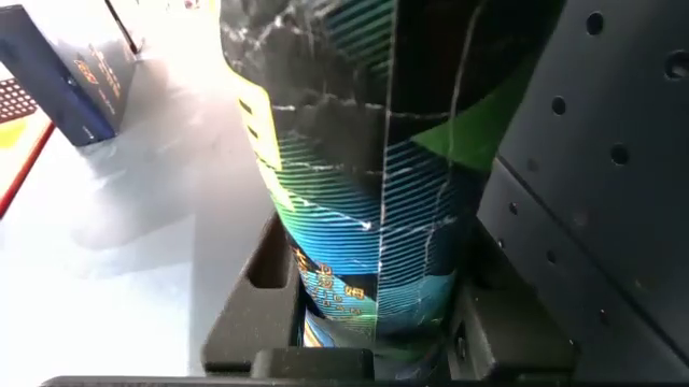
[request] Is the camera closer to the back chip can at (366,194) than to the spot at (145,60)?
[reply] Yes
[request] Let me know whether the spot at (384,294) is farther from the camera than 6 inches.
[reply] No
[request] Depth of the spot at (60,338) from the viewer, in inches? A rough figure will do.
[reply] 7 inches
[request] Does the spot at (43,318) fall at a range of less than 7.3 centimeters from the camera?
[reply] No
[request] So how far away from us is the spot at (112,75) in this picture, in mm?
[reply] 317 millimeters
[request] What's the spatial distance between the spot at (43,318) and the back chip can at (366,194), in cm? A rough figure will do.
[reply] 21 centimeters
